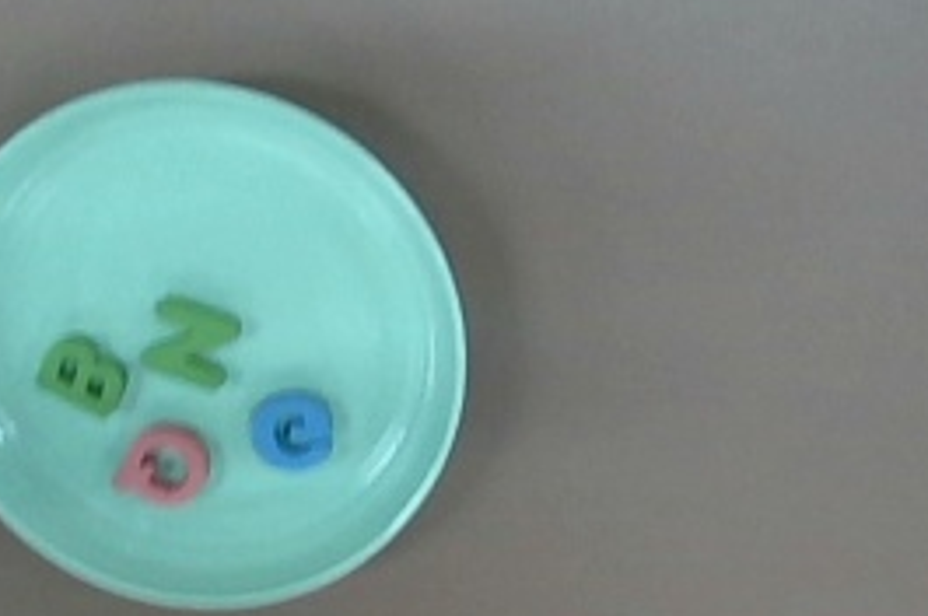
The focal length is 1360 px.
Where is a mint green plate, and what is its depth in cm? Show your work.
Pixel: (152, 194)
Edge pixels: (194, 82), (194, 607)
Size in pixels = 607 - 82 = 525 px
Physical size ≈ 19.9 cm
Distance from the camera = focal length · physical size / size in pixels = 1360 · 19.9 / 525 = 51.6 cm
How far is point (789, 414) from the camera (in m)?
0.525
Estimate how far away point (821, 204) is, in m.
0.498
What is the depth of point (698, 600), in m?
0.551
